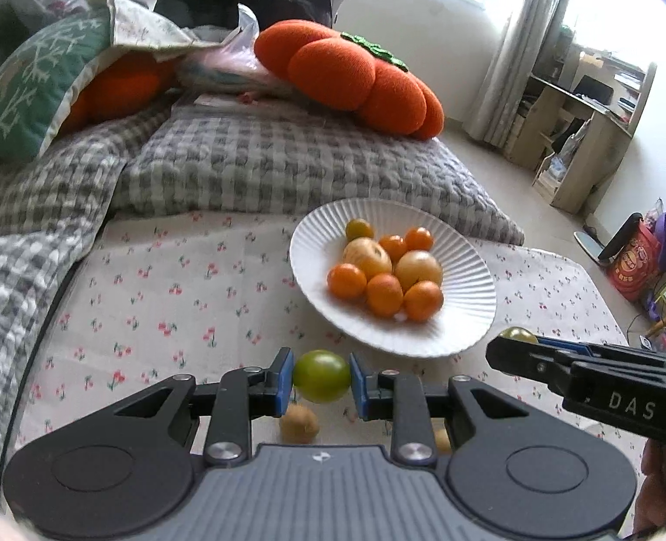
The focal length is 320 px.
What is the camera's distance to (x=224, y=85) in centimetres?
49.0

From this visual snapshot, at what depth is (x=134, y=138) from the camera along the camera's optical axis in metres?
0.408

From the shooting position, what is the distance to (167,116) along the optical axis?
1.633 feet

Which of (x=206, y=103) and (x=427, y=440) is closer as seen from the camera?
(x=427, y=440)

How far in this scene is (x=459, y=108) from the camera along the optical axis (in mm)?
2151

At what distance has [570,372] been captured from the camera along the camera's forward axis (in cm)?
9.6

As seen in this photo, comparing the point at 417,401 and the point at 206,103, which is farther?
the point at 206,103

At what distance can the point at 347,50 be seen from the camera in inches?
15.77

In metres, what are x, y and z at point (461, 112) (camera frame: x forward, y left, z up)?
(2.178, -1.011, 1.241)

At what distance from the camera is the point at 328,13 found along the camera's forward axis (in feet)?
2.614

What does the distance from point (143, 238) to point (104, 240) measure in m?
0.053

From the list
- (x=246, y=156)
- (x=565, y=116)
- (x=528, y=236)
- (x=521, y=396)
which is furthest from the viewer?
(x=565, y=116)

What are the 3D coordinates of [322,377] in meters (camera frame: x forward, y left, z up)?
(0.136, 0.004, -0.047)

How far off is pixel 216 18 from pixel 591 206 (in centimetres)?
226.9

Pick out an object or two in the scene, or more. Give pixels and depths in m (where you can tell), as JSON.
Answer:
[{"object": "brown kiwi", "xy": [299, 424], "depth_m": 0.205}, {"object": "white ribbed plate", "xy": [469, 272], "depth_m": 0.335}, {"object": "wooden desk", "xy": [591, 129]}, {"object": "grey checked quilt", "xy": [287, 159], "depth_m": 0.383}, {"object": "red bag", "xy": [634, 263]}, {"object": "green fruit", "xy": [322, 375], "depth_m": 0.137}]

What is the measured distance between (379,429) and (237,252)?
0.225m

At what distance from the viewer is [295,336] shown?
281 mm

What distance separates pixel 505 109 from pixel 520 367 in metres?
2.428
